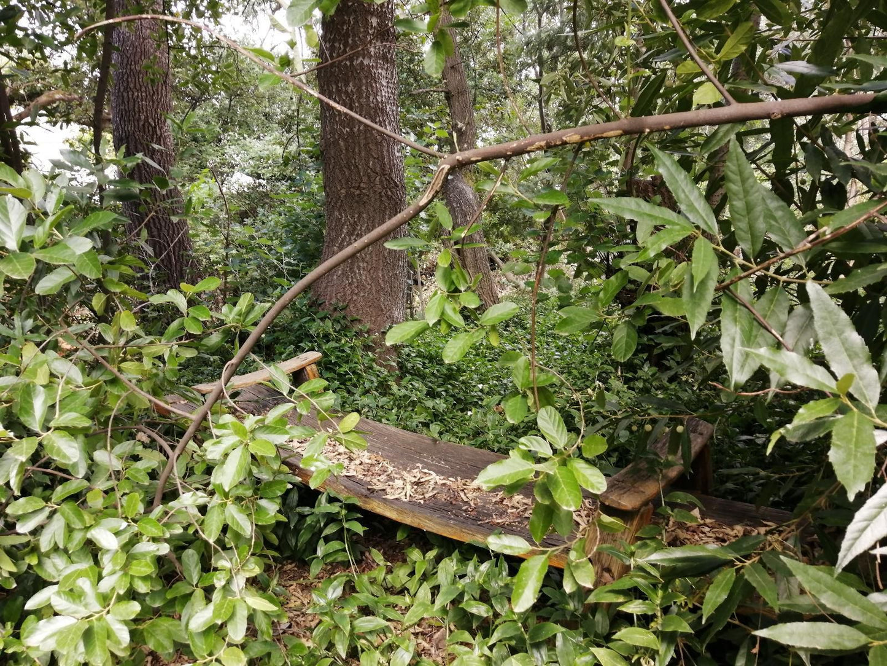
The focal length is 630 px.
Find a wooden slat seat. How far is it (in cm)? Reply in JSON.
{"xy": [460, 476], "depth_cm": 206.7}
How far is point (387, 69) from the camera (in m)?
3.096
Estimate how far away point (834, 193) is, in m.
1.165
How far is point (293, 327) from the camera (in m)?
3.091
